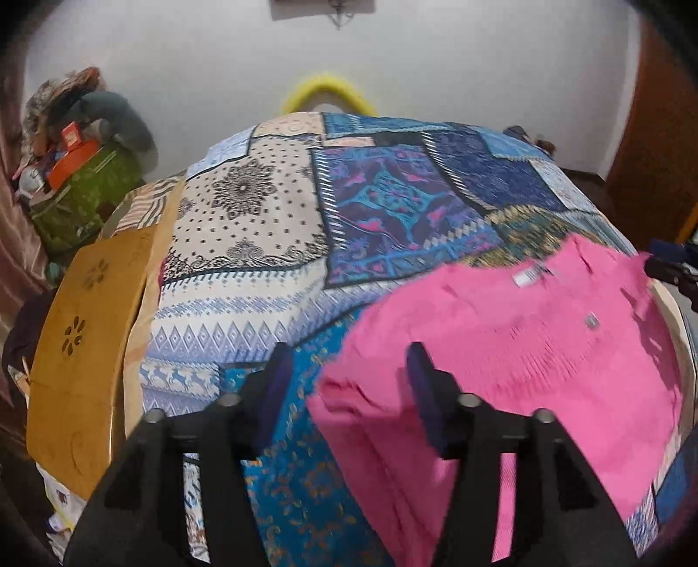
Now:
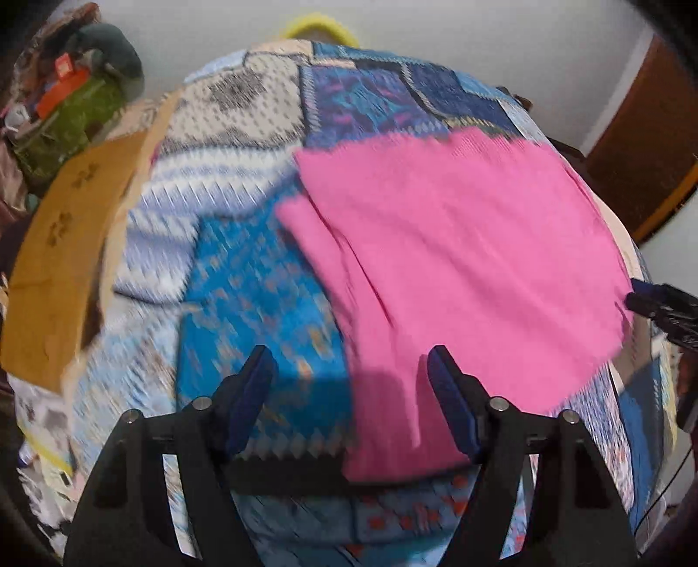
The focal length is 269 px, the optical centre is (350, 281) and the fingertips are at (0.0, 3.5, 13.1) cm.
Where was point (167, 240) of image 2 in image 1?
[187, 397]
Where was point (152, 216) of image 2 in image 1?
[165, 371]
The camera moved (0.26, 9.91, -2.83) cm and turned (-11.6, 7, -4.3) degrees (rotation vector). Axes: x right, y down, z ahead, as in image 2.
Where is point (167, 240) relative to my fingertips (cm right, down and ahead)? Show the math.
Match in image 1: (187, 397)
Lens distortion: too large to triangulate
Depth by eye ≈ 23.0 cm
Right of the camera ≈ -19.1 cm
Down from the camera ≈ -4.3 cm
From the fingertips = (right, down, depth) − fingertips = (-19.1, -4.3, 23.0) − (0.0, 3.5, 13.1) = (-19.1, -7.8, 9.9) cm
Between the fingers? no
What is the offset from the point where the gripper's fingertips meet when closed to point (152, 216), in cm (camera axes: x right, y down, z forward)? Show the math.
Match in image 1: (165, 371)
Lens distortion: too large to triangulate
Depth by eye ≈ 21.7 cm
Right of the camera ≈ -20.6 cm
Down from the camera ≈ -6.7 cm
From the fingertips = (right, down, depth) − fingertips = (-20.6, -6.7, 21.7) − (0.0, 3.5, 13.1) = (-20.6, -10.2, 8.6) cm
Between the fingers? no
